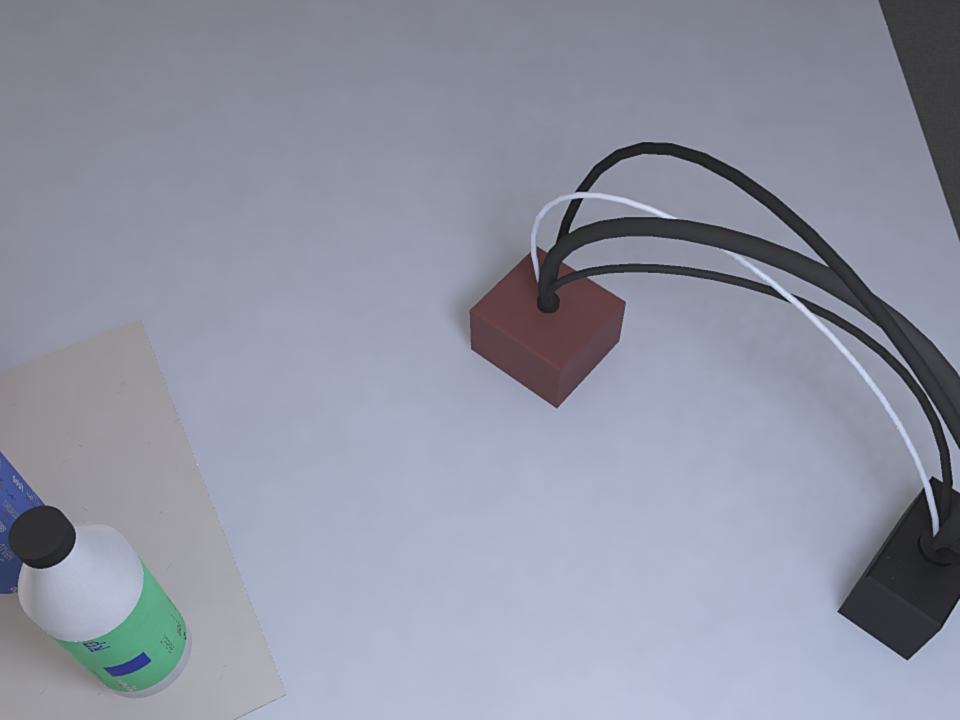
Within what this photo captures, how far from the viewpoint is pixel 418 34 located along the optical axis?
1039mm

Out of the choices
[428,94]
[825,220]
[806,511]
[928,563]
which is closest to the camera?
[928,563]

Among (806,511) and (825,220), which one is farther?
(825,220)

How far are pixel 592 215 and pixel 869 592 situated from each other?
1.302 ft

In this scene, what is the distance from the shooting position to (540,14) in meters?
1.053

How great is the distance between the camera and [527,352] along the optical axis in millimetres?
765

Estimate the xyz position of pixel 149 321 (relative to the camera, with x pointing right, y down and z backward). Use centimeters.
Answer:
(-27.0, -3.2, -84.8)

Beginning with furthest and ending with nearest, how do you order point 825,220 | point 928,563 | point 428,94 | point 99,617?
point 428,94, point 825,220, point 928,563, point 99,617

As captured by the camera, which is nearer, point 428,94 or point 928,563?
point 928,563

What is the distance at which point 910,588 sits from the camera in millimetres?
645

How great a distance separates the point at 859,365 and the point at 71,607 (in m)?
0.466

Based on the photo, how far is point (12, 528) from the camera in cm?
53.6

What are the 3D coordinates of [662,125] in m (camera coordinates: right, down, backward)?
(0.170, -0.218, -0.964)

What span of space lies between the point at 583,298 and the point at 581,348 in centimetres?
4.5

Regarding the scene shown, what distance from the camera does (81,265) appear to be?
88.1 cm

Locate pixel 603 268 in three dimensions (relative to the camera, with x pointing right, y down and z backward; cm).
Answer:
(8.3, -6.1, -69.3)

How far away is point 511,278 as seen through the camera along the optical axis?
79.6cm

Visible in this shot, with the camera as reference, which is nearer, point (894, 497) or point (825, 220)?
point (894, 497)

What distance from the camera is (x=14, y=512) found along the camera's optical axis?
660mm

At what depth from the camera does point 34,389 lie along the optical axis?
0.810 m

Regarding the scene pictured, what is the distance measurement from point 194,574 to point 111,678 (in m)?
0.100

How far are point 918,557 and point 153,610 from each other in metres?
0.475

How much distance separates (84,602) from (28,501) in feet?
0.487
